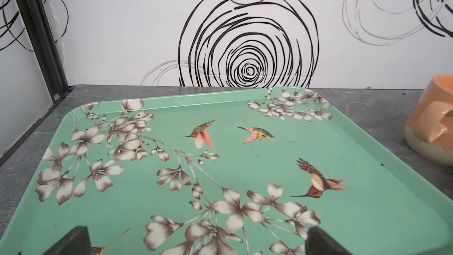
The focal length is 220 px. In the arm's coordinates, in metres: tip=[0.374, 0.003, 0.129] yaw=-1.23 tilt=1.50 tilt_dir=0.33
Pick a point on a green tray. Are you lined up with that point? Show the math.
Green tray: at (398, 199)
Spot straight below the gripper: below the picture
Error right in the picture: about 0.238 m
Error up in the picture: about 0.112 m
Picture right, in the arm's axes = (cos(yaw), sin(yaw)) = (cos(-1.23), sin(-1.23)) = (0.334, -0.942)
Picture up, in the arm's axes = (-sin(yaw), cos(yaw)) = (0.942, 0.334)
Move = error right * picture right + error up * picture up = 0.238 * (0.334, -0.942) + 0.112 * (0.942, 0.334) = (0.185, -0.187) m
Target = tip + move = (0.374, 0.003) + (0.185, -0.187) = (0.559, -0.184) m
Length of the move = sqrt(0.185^2 + (-0.187)^2) = 0.263 m
Lined up (within 0.02 m)? 0.263 >= 0.02, so no
